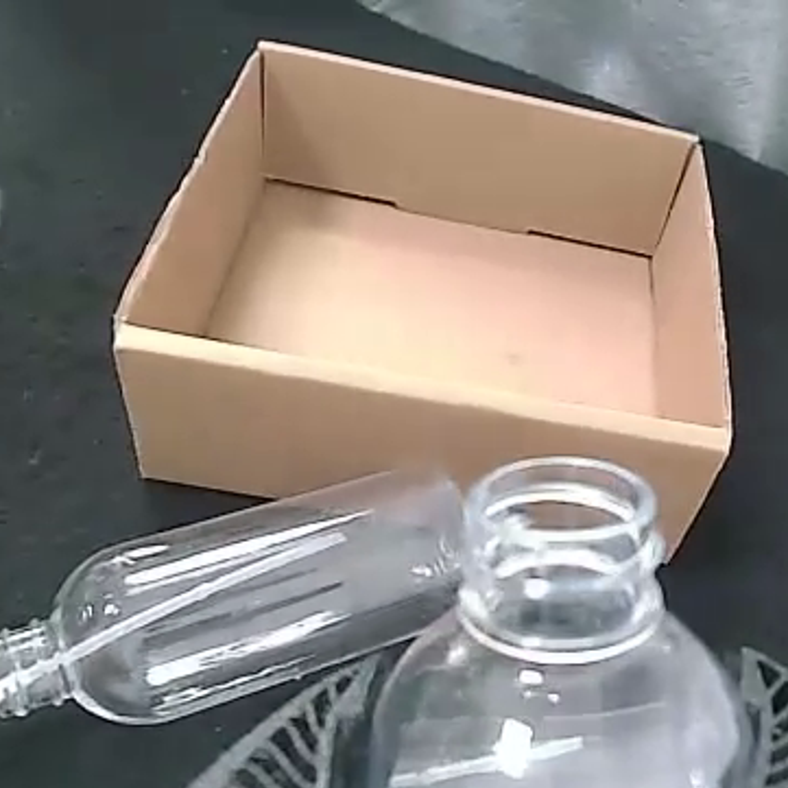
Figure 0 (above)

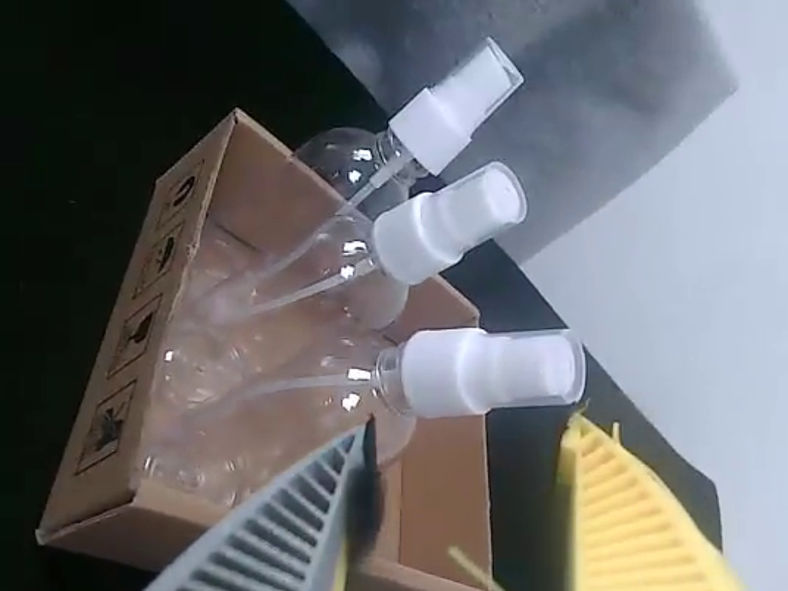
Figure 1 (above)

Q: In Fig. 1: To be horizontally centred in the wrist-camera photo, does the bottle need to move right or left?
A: Right
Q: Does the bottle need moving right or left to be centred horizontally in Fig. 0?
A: Left
